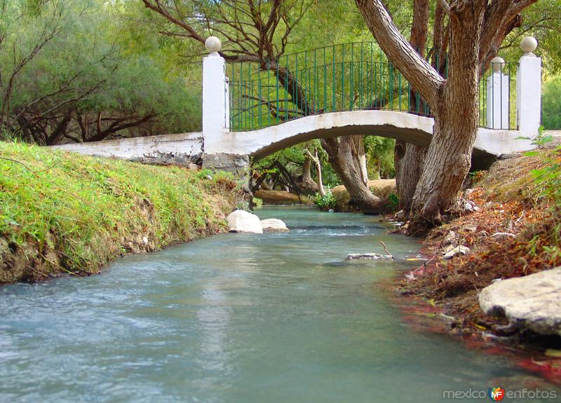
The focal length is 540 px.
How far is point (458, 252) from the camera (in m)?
4.38
